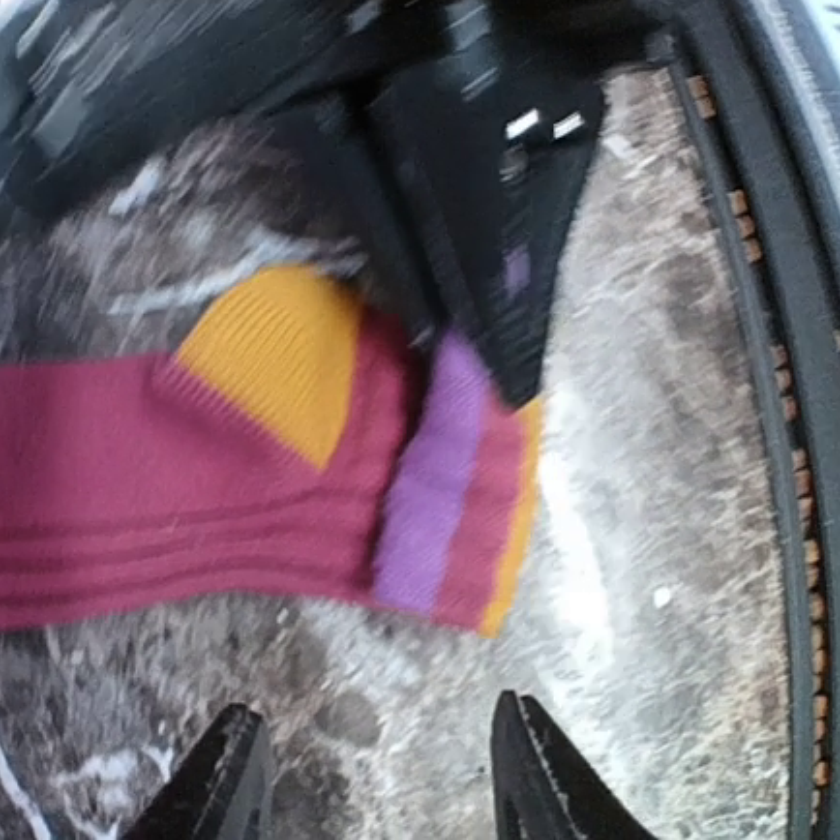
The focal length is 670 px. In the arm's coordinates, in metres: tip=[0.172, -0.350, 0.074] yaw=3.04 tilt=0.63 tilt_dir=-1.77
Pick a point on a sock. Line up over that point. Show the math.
Sock: pixel (10, 496)
Where the gripper would land: (364, 650)
Offset right in the picture ≈ -0.090 m
Offset up in the picture ≈ 0.037 m
Picture right, in the arm's axes = (cos(yaw), sin(yaw)) = (cos(3.04), sin(3.04)) = (-0.995, 0.101)
Picture up, in the arm's axes = (-sin(yaw), cos(yaw)) = (-0.101, -0.995)
Move = offset right · picture right + offset up · picture up = -0.090 · (-0.995, 0.101) + 0.037 · (-0.101, -0.995) = (0.086, -0.046) m
New position = tip + move = (0.172, -0.350) + (0.086, -0.046) = (0.258, -0.396) m
Length of the move = √(0.086² + (-0.046)²) = 0.098 m
Lined up before the move (within 0.02 m)? 0.098 ≥ 0.02, so no
